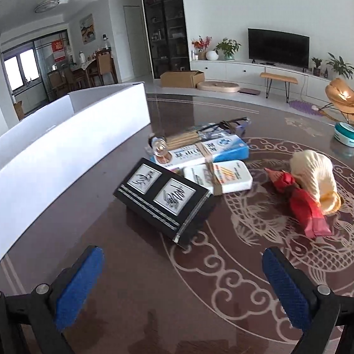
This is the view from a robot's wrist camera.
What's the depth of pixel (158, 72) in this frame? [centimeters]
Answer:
326.0 cm.
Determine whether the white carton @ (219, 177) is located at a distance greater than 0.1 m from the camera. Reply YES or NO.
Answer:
YES.
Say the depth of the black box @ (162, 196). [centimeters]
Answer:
18.9 cm.
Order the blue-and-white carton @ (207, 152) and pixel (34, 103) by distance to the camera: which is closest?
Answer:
The blue-and-white carton @ (207, 152).
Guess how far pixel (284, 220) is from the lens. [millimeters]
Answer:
197 mm.
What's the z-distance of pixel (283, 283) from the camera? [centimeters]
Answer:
7.6 cm.
